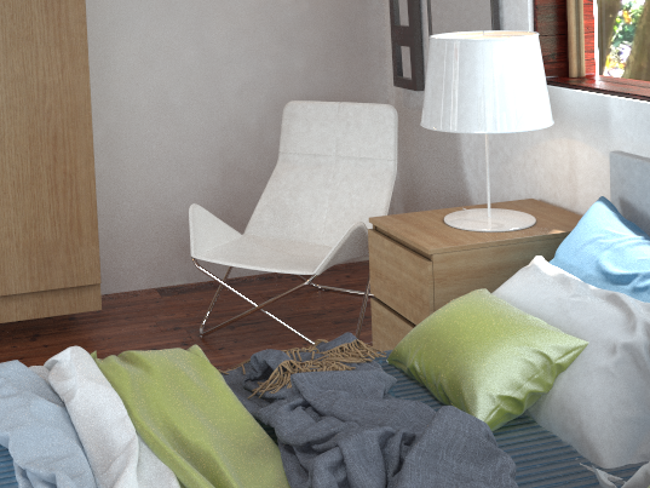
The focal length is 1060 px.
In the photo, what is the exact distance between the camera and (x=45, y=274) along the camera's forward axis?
12.5ft

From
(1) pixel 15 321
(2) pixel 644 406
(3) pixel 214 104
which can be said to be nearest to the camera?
(2) pixel 644 406

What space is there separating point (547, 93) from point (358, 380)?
128cm

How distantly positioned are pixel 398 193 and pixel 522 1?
54.1 inches

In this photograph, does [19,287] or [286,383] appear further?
[19,287]

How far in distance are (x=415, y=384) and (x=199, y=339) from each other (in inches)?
54.7

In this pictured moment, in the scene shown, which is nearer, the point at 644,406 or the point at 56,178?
the point at 644,406

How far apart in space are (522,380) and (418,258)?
78cm

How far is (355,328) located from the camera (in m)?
4.06

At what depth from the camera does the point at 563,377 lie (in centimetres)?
250

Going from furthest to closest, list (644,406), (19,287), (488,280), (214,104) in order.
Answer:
1. (214,104)
2. (19,287)
3. (488,280)
4. (644,406)

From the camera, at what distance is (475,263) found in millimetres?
3205

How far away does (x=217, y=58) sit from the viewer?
4448mm

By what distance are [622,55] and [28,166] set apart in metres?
2.04

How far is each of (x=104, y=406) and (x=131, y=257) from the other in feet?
6.93

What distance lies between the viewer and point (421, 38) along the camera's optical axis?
14.4 ft

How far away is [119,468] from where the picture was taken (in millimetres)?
2225

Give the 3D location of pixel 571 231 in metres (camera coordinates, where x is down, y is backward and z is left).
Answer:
(-0.04, -3.13, -0.69)

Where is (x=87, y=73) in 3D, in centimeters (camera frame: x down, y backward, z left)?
(-60, -368, 84)

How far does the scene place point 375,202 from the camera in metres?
4.01

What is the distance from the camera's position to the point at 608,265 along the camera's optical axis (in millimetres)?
2885

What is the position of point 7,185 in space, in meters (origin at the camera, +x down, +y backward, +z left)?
(-0.19, -3.67, 1.11)

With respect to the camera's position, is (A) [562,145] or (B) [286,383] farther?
(A) [562,145]
